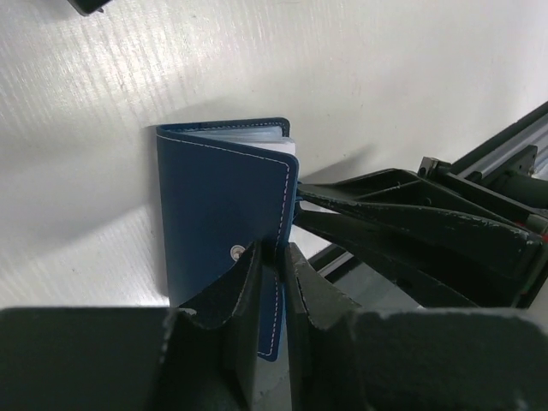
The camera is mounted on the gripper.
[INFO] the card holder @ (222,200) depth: 152 mm
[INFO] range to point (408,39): 239 mm
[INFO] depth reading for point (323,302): 81 mm
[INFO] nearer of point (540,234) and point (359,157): point (540,234)
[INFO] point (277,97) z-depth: 188 mm
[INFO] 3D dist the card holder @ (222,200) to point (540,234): 156 mm
